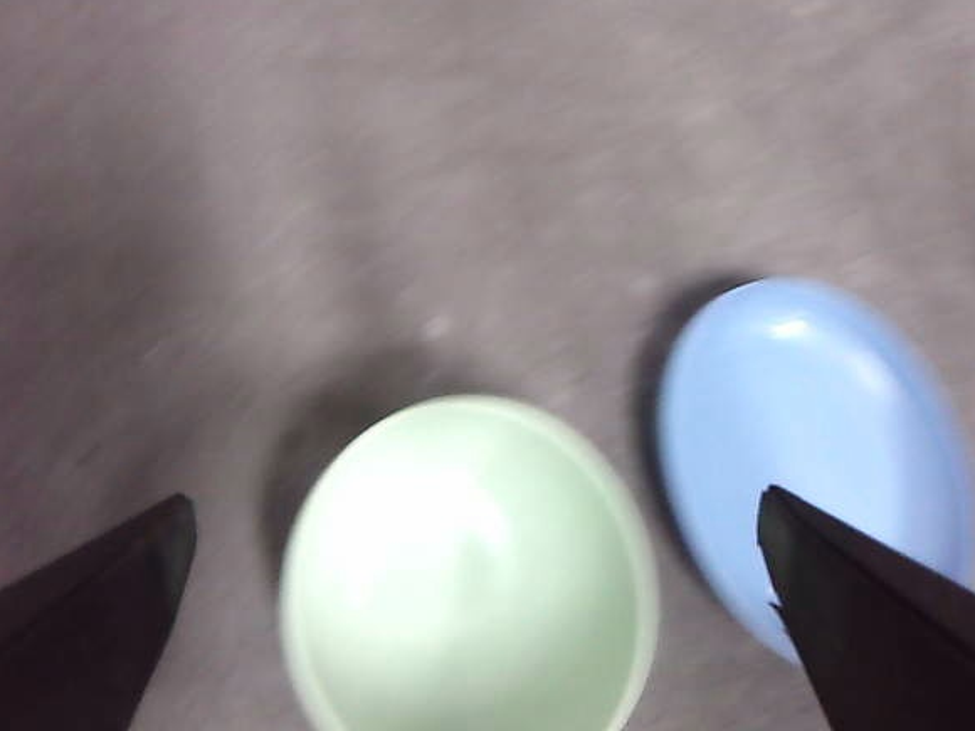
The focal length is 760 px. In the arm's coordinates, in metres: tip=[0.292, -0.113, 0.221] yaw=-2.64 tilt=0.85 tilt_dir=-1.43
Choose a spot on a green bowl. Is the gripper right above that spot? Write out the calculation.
Green bowl: pixel (469, 589)
Where the gripper would land: (293, 607)
Gap right in the image ≈ 0.072 m
Gap up in the image ≈ 0.008 m
Image right, in the arm's axes = (cos(yaw), sin(yaw)) = (cos(-2.64), sin(-2.64)) = (-0.877, -0.481)
Image up, in the arm's axes = (-sin(yaw), cos(yaw)) = (0.481, -0.877)
Move = gap right * image right + gap up * image up = 0.072 * (-0.877, -0.481) + 0.008 * (0.481, -0.877) = (-0.059, -0.042) m
New position = tip + move = (0.292, -0.113) + (-0.059, -0.042) = (0.233, -0.155) m
Length of the move = sqrt((-0.059)^2 + (-0.042)^2) = 0.072 m
Lined up (within 0.02 m)? 0.072 >= 0.02, so no
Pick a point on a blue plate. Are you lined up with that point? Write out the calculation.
Blue plate: pixel (794, 390)
Where the gripper would land: (293, 607)
Gap right in the image ≈ 0.255 m
Gap up in the image ≈ 0.114 m
Image right, in the arm's axes = (cos(yaw), sin(yaw)) = (cos(-2.64), sin(-2.64)) = (-0.877, -0.481)
Image up, in the arm's axes = (-sin(yaw), cos(yaw)) = (0.481, -0.877)
Move = gap right * image right + gap up * image up = 0.255 * (-0.877, -0.481) + 0.114 * (0.481, -0.877) = (-0.169, -0.223) m
New position = tip + move = (0.292, -0.113) + (-0.169, -0.223) = (0.123, -0.336) m
Length of the move = sqrt((-0.169)^2 + (-0.223)^2) = 0.280 m
Lined up (within 0.02 m)? 0.280 >= 0.02, so no
